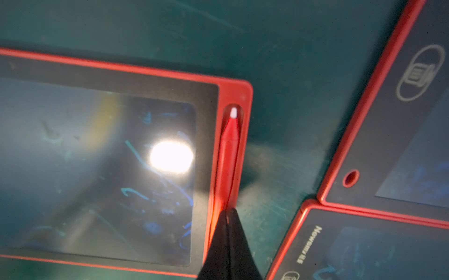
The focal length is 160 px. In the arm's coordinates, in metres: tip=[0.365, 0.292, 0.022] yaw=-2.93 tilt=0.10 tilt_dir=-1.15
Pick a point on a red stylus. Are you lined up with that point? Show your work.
Red stylus: pixel (229, 139)
Spot straight below the gripper: (232, 211)
Gap right in the picture ≈ -0.002 m
Gap up in the picture ≈ 0.052 m
Picture right, in the arm's axes = (cos(yaw), sin(yaw)) = (cos(-2.93), sin(-2.93)) = (-0.978, -0.210)
Picture up, in the arm's axes = (-sin(yaw), cos(yaw)) = (0.210, -0.978)
Move = gap right × picture right + gap up × picture up = -0.002 × (-0.978, -0.210) + 0.052 × (0.210, -0.978) = (0.013, -0.050) m
Goal = tip + move = (0.365, 0.292) + (0.013, -0.050) = (0.378, 0.242) m
Length of the move = √(0.013² + (-0.050)²) = 0.052 m
Lined up (within 0.02 m)? 0.052 ≥ 0.02, so no
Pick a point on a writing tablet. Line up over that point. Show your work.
Writing tablet: pixel (387, 176)
Spot straight below the gripper: (232, 211)
Gap right in the picture ≈ 0.084 m
Gap up in the picture ≈ 0.030 m
Picture right, in the arm's axes = (cos(yaw), sin(yaw)) = (cos(-2.93), sin(-2.93)) = (-0.978, -0.210)
Picture up, in the arm's axes = (-sin(yaw), cos(yaw)) = (0.210, -0.978)
Move = gap right × picture right + gap up × picture up = 0.084 × (-0.978, -0.210) + 0.030 × (0.210, -0.978) = (-0.076, -0.047) m
Goal = tip + move = (0.365, 0.292) + (-0.076, -0.047) = (0.289, 0.245) m
Length of the move = √((-0.076)² + (-0.047)²) = 0.089 m
Lined up before moving (within 0.02 m)? 0.089 ≥ 0.02, so no
